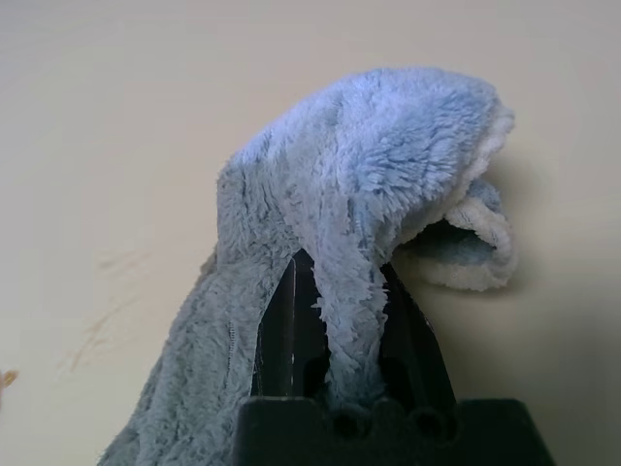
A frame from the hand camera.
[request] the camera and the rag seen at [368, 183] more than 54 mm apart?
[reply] yep
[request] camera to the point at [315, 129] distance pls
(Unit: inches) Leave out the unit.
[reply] 4.4
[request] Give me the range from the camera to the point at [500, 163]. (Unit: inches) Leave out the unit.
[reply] 6.2
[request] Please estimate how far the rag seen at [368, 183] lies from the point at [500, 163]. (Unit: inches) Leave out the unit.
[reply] 3.7
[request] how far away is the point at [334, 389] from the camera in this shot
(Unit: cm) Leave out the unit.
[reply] 7.9
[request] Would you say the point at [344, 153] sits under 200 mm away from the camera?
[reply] yep
